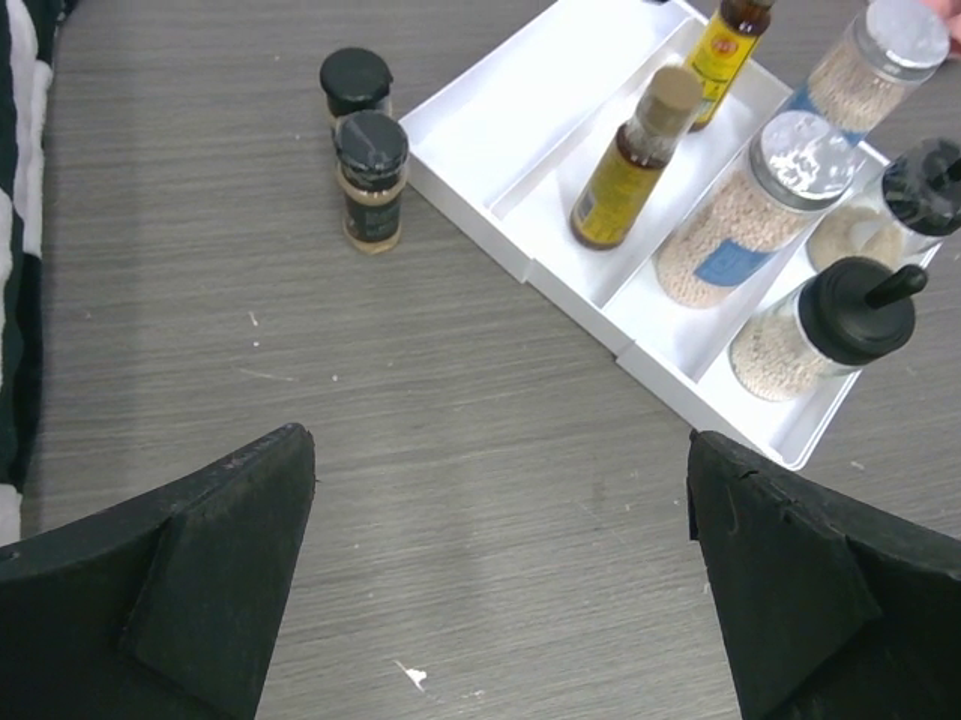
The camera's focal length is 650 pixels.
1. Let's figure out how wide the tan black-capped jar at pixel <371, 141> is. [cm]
~3.7 centimeters
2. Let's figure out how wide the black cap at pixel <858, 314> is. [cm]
~6.4 centimeters
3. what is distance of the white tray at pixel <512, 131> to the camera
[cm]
~50.2 centimeters
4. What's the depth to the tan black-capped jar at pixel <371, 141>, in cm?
~36.0 centimeters
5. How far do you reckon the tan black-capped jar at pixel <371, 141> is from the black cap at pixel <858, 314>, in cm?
~29.1 centimeters
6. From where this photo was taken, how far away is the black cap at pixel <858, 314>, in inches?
~14.5 inches
